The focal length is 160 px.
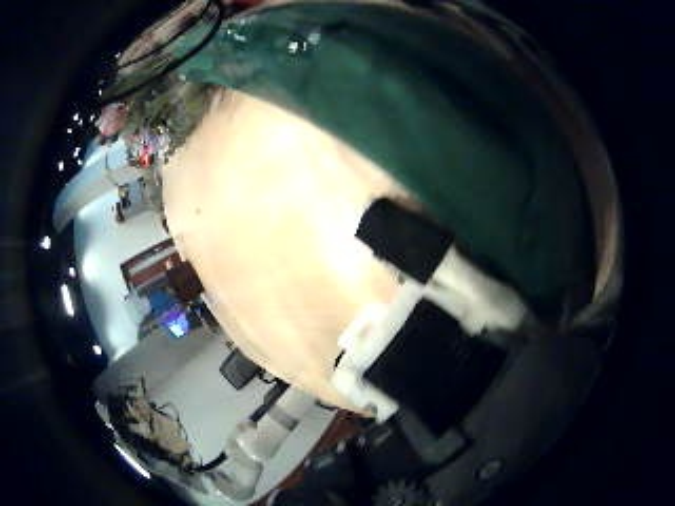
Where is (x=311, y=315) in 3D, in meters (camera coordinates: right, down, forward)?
(-0.016, 0.049, 0.114)

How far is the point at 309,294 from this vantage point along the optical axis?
0.104 meters

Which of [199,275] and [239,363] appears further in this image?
[239,363]

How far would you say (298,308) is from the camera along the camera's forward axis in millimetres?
120

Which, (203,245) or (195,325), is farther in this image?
(195,325)

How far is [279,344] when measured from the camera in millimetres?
193

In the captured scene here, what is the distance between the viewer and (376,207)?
0.052m

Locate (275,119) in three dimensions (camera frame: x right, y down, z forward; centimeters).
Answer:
(-2.9, -6.6, 6.3)

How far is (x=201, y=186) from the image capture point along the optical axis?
0.136 m

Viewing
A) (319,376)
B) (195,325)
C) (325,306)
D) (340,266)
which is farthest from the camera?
(195,325)

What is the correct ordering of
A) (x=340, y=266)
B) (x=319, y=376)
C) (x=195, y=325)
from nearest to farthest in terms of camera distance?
1. (x=340, y=266)
2. (x=319, y=376)
3. (x=195, y=325)

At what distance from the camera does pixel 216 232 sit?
0.153 m

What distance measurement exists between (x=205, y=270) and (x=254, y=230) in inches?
10.14

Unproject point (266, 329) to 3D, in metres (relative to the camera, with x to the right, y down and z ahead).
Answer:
(-0.088, 0.108, 0.191)

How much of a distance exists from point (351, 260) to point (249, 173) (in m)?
0.082

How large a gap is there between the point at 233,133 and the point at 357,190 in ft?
0.323

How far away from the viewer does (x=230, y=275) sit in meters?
0.177

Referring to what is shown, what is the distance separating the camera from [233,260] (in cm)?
15.3

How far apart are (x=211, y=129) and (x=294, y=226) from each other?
0.399ft

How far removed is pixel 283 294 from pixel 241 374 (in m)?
2.360

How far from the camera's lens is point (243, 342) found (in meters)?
0.392

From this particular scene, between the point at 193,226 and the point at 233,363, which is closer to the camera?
the point at 193,226

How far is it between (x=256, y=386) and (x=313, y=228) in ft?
7.949
